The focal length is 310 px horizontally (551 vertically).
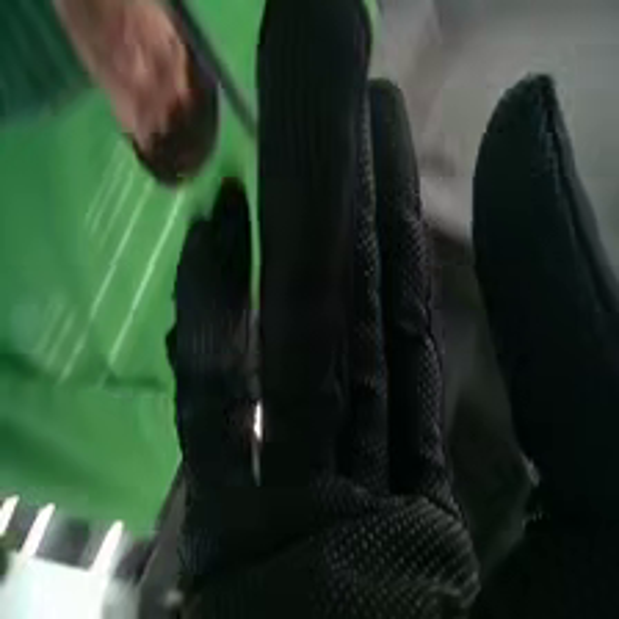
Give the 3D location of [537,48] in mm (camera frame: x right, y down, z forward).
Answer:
(1636, -1060, 2250)

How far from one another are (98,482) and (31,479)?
228 millimetres

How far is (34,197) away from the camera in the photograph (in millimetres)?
1041

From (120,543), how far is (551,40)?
4645 mm

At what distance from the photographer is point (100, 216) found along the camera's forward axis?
3.832 feet

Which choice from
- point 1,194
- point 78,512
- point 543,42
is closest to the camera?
point 1,194

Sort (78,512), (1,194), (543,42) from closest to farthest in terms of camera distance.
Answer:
(1,194)
(78,512)
(543,42)

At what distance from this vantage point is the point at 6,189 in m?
0.997

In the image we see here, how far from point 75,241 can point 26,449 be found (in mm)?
500

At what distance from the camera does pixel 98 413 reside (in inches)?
51.85

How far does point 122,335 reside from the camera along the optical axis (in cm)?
131.2

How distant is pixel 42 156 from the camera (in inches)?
40.38

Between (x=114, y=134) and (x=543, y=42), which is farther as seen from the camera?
(x=543, y=42)

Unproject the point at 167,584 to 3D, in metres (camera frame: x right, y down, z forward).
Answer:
(-1.648, 1.768, 3.507)

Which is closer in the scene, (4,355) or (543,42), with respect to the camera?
(4,355)

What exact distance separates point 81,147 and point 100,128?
0.239 ft

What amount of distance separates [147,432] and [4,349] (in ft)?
1.813

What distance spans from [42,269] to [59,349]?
0.187 meters

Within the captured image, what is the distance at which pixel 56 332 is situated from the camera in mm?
1164

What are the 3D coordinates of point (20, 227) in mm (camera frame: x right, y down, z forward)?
(-979, -149, 1038)

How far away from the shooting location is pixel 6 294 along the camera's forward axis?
1.057 metres

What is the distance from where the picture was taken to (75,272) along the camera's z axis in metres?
1.159

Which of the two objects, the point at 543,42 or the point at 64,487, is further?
the point at 543,42
